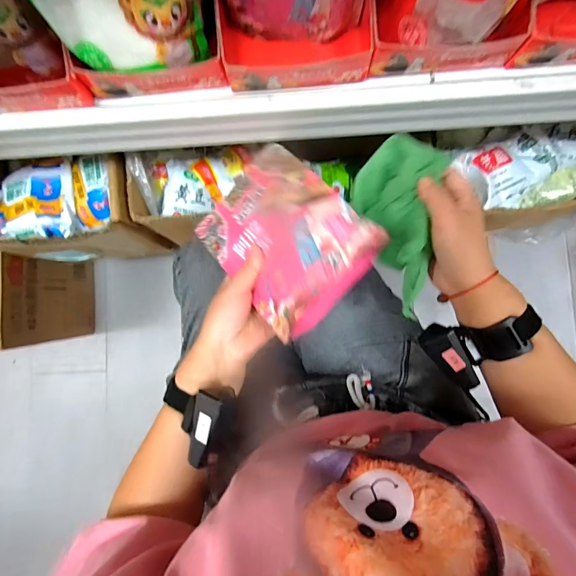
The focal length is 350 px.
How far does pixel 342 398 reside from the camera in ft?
1.33

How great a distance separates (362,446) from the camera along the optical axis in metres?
0.28

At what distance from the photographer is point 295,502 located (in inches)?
8.51

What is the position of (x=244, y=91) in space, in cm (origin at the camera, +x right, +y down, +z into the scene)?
(-4.8, -21.4, 37.9)

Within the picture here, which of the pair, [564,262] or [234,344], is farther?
[564,262]

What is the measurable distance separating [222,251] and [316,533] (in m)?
0.30

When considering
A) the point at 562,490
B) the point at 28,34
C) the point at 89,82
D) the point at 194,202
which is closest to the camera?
the point at 562,490

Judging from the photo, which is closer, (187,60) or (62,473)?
(187,60)

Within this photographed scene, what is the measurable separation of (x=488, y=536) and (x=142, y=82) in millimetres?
462

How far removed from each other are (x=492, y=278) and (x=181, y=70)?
36.7cm

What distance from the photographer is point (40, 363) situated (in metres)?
0.95

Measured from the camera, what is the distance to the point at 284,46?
38.6cm

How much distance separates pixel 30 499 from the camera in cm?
91.3

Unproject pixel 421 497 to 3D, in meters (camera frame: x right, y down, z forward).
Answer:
(0.079, 0.125, 0.207)

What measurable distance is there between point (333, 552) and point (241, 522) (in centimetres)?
5.5

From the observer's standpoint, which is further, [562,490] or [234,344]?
[234,344]

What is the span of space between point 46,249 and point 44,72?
294 millimetres

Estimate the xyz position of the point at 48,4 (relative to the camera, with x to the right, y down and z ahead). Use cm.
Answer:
(-19.5, -23.1, 28.4)

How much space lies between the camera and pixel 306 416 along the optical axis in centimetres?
38.4

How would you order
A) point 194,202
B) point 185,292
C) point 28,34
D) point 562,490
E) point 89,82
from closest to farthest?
point 562,490 < point 28,34 < point 89,82 < point 185,292 < point 194,202

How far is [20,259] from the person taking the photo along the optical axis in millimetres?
694

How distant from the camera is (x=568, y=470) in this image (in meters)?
0.21

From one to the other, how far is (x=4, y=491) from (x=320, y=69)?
1.22 metres
